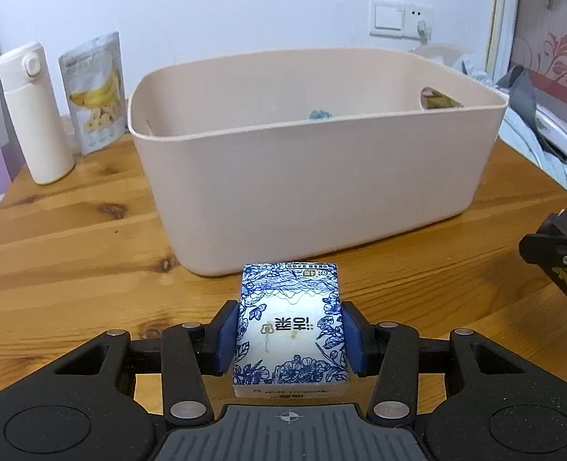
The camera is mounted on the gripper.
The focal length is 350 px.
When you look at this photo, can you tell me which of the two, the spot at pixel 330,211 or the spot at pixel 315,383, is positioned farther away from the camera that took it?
the spot at pixel 330,211

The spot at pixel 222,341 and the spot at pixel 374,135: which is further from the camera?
the spot at pixel 374,135

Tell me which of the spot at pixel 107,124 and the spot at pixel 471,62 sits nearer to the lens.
the spot at pixel 107,124

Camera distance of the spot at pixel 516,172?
37.5cm

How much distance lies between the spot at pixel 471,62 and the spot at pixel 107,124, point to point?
89.5cm

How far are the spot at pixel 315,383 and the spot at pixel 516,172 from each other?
41.1cm

